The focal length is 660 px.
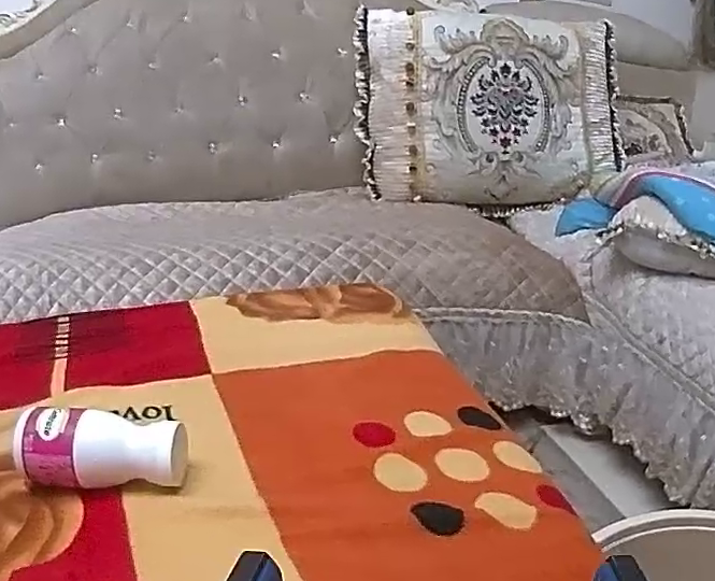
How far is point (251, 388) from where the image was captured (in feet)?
1.643

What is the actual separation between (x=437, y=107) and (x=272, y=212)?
0.476m

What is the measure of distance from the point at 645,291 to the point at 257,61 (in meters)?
1.078

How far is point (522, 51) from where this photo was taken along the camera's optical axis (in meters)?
1.588

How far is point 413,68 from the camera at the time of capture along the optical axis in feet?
5.087

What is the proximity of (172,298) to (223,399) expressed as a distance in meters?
0.700

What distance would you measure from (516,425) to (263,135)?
93.9 cm

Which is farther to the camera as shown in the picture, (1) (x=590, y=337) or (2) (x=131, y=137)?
(2) (x=131, y=137)

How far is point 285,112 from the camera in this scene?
1.642 m

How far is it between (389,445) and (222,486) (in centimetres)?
11.4

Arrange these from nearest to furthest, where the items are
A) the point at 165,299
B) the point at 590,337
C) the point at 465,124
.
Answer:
1. the point at 165,299
2. the point at 590,337
3. the point at 465,124

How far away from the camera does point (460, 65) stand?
1.563 meters

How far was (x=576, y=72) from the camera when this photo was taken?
1.630 m

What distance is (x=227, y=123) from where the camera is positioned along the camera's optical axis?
1621mm

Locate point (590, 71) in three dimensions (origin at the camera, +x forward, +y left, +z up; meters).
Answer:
(1.647, -0.603, 0.611)

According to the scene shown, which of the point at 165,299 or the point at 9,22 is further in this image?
the point at 9,22

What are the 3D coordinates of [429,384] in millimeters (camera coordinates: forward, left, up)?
(509, -56, -73)

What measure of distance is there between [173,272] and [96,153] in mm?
618

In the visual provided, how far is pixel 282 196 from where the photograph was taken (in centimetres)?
170.0

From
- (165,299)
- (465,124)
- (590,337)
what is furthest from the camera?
(465,124)

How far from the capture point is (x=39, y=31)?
1583 millimetres

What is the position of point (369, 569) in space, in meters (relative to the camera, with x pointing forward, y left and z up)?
(0.315, -0.004, -0.141)

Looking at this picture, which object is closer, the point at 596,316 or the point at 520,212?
the point at 596,316
